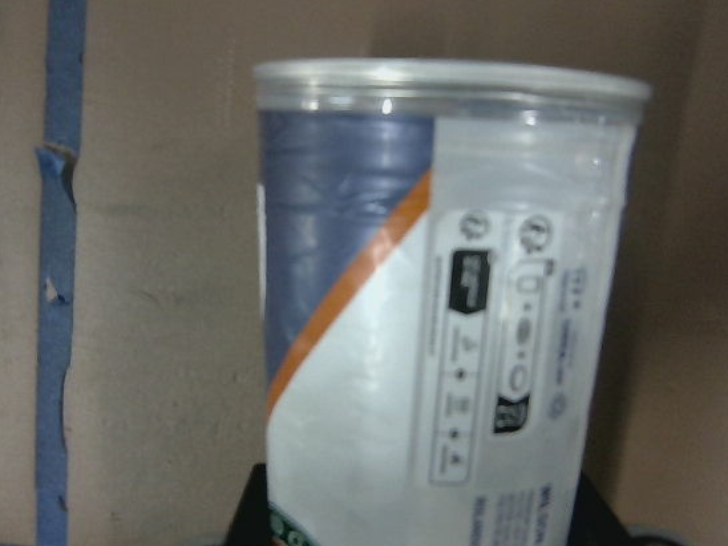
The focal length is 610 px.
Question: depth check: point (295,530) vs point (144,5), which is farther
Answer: point (144,5)

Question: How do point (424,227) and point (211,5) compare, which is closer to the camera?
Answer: point (424,227)

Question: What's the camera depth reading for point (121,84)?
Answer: 16.8 centimetres

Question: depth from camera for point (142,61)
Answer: 16.7 centimetres

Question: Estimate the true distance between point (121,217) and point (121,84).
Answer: 3.7 centimetres

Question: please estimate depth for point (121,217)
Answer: 17.7 centimetres

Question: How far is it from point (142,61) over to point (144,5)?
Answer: 1.4 centimetres

